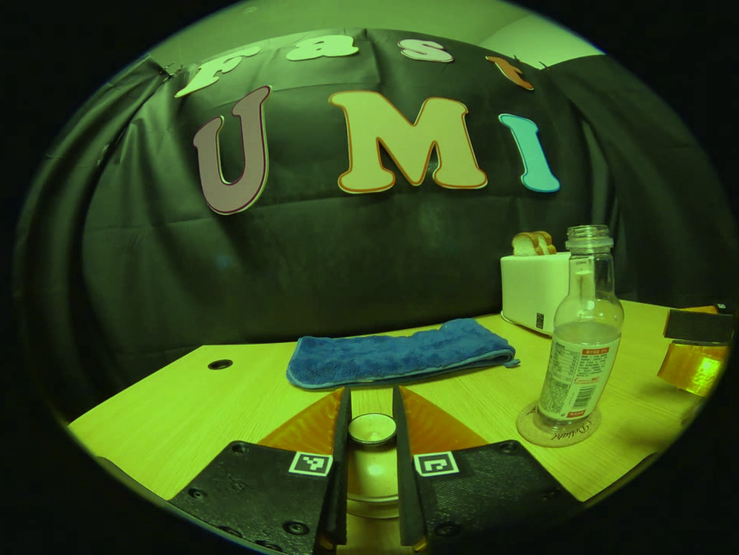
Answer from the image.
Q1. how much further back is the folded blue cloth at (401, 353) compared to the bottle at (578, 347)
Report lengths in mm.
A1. 206mm

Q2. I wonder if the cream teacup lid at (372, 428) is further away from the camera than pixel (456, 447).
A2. yes

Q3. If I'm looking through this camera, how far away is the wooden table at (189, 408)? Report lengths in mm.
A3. 219mm

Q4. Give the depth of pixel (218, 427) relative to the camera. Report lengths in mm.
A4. 191mm

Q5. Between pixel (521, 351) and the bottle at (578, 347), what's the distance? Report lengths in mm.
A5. 237mm

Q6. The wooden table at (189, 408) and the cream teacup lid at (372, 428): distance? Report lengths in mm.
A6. 294mm

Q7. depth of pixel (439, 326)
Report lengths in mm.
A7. 520mm

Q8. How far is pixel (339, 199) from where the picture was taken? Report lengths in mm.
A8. 464mm

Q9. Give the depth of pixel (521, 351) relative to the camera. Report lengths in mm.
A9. 321mm

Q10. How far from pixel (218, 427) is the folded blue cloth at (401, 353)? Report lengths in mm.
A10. 267mm

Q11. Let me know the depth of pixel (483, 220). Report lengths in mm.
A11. 490mm

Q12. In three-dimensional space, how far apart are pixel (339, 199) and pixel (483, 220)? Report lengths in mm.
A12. 312mm

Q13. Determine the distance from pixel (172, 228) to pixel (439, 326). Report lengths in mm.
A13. 682mm

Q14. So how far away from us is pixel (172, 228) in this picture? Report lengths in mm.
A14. 441mm

